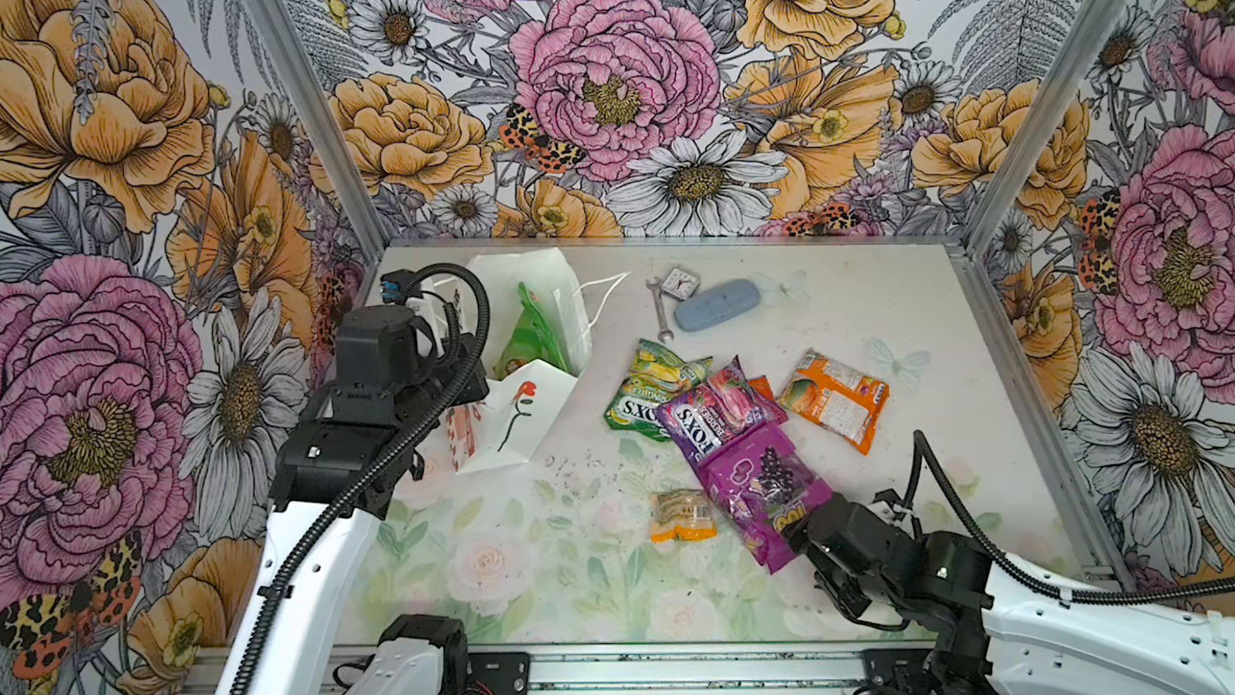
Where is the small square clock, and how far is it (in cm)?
(681, 284), 114.0 cm
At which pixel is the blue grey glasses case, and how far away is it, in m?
(717, 305), 1.103 m
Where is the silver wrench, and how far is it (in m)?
(655, 286), 1.156 m
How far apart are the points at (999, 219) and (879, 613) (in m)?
0.782
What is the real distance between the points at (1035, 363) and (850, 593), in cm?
65.3
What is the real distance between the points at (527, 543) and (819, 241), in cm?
80.6
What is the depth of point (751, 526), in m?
0.822
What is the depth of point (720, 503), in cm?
84.8
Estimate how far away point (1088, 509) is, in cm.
95.2
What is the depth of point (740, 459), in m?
0.867
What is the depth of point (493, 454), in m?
0.885
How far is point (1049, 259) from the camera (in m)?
1.065
